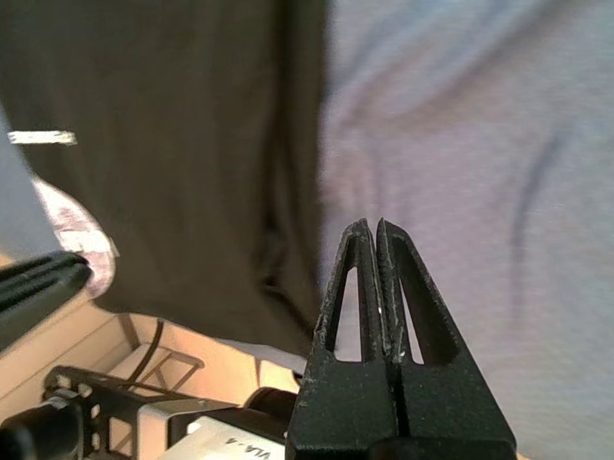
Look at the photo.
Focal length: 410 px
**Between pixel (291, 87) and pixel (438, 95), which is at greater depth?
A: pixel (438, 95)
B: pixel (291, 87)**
B

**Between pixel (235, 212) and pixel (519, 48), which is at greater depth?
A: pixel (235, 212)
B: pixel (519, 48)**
A

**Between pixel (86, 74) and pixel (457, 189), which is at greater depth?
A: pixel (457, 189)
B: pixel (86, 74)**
B

